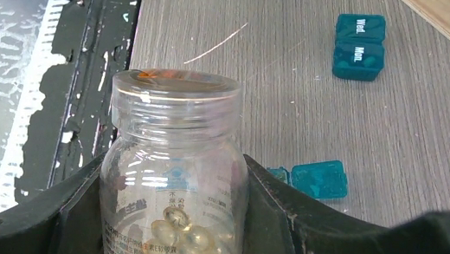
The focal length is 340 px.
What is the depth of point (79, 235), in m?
0.095
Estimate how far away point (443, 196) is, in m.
0.261
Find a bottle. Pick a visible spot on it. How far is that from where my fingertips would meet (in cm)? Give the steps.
Where the fingertips would meet: at (174, 161), depth ≈ 14.9 cm
Bottle: at (173, 185), depth ≈ 9.6 cm
Ahead = object depth - fingertip depth = 9.6 - 14.9 = -5.3 cm
Right of the fingertips ≈ 0.0 cm
Down from the fingertips ≈ 0.0 cm
Total distance = √(ahead² + right² + down²) = √((-5.3)² + 0.0² + 0.0²) = 5.3 cm
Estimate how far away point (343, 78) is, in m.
0.311
